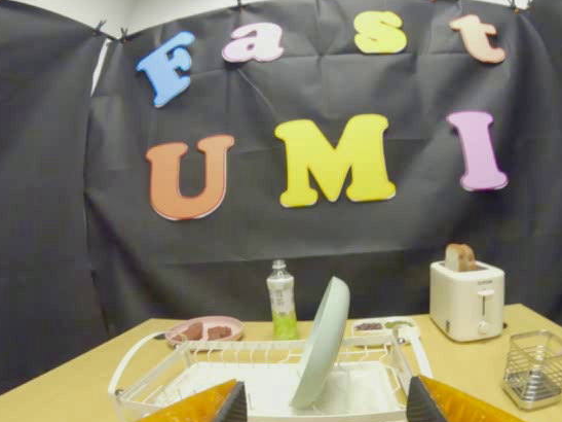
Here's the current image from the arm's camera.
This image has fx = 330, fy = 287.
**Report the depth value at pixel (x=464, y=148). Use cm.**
around 92.0 cm

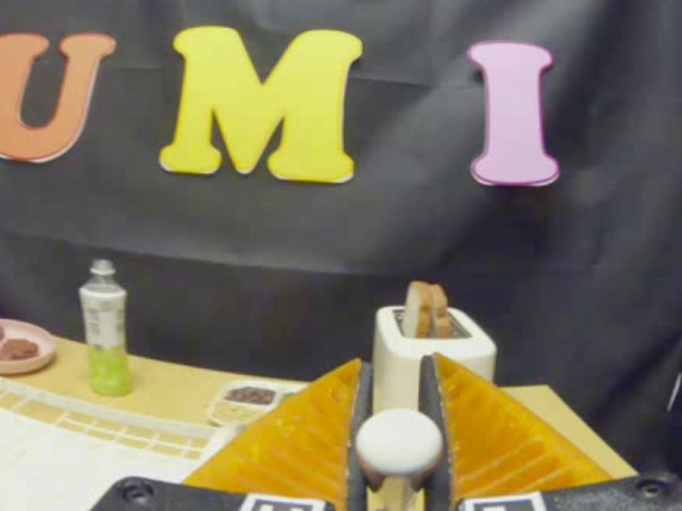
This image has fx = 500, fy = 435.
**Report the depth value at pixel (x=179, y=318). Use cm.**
around 89.8 cm

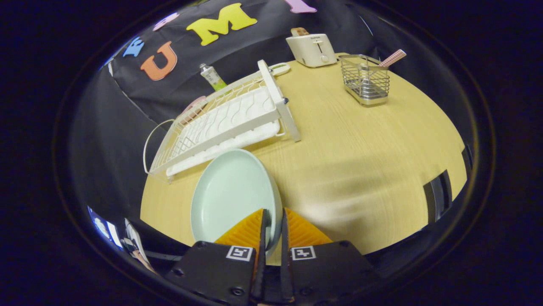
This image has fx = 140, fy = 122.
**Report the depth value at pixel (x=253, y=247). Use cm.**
around 7.5 cm

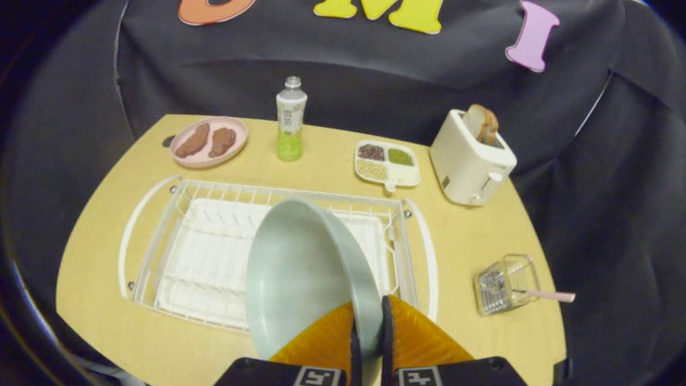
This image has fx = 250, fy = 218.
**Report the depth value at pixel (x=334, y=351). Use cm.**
around 8.5 cm

